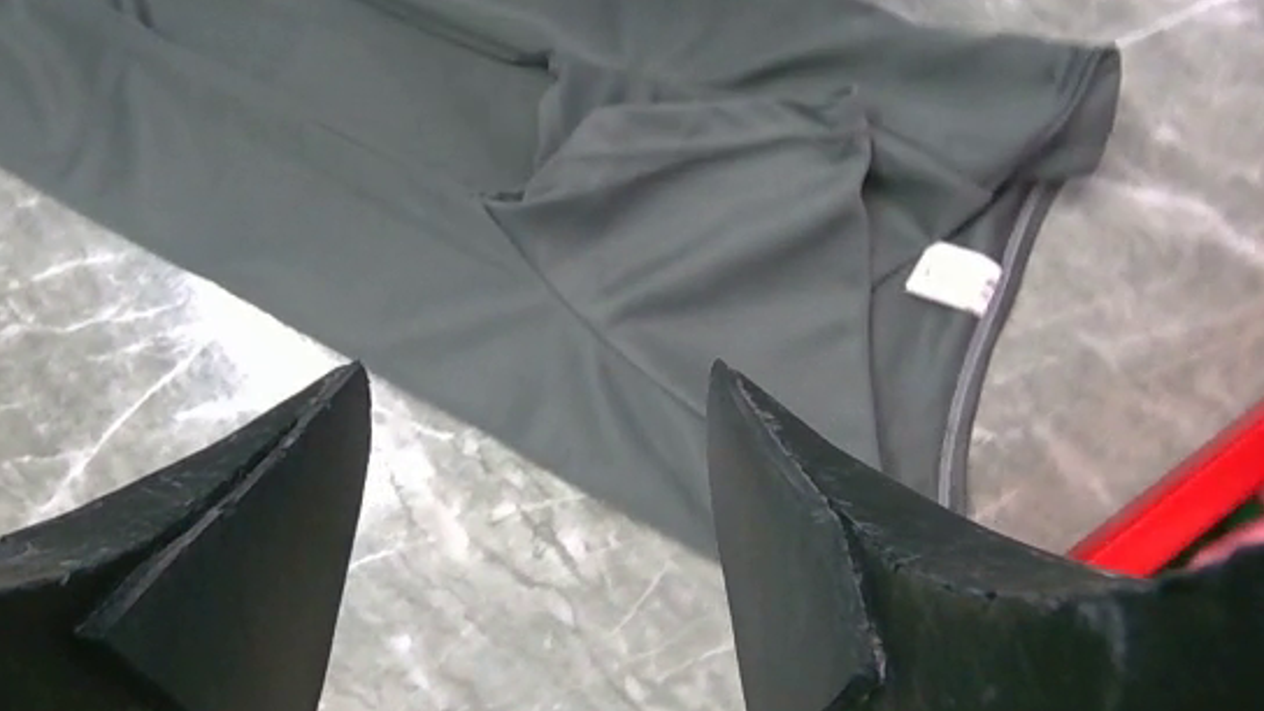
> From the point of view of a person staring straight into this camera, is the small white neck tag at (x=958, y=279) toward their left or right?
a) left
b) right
a) left
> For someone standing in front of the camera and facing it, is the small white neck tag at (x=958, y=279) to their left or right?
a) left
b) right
a) left
